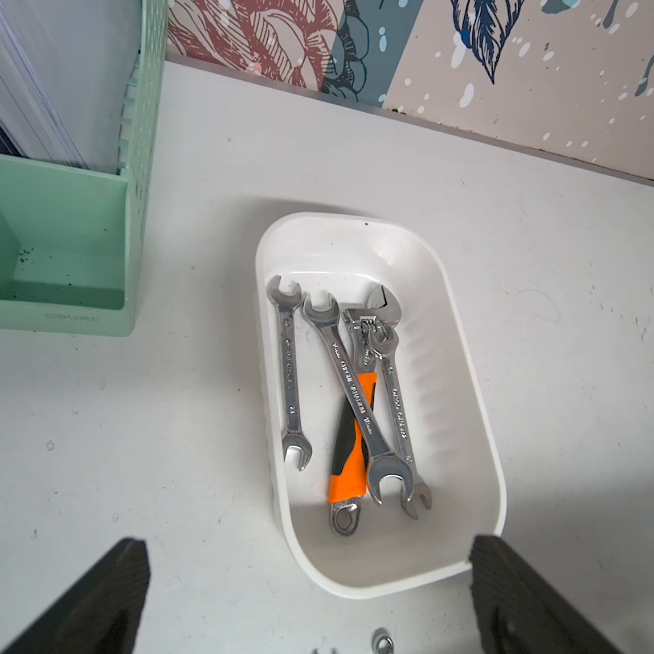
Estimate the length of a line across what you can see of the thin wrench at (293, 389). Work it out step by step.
Actual size ≈ 14.2 cm
Opposite edges: (284, 293), (302, 470)
Size in pixels = √((302 - 284)² + (470 - 293)²) = 178 px
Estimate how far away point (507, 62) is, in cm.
50.4
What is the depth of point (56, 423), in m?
0.258
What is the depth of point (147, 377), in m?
0.287
